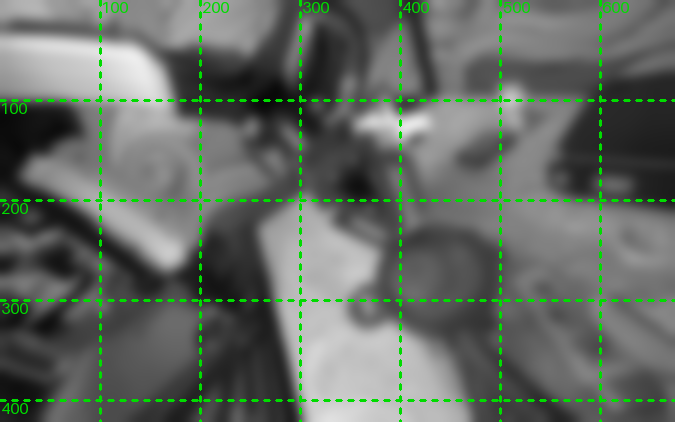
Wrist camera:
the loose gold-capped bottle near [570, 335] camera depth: 8.4 in.
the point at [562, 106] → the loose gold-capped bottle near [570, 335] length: 18.7 in.
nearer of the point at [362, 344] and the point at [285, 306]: The point at [362, 344].
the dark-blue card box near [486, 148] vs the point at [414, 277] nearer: The point at [414, 277].
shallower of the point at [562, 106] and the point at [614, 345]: The point at [614, 345].
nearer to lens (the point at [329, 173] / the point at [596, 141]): The point at [329, 173].
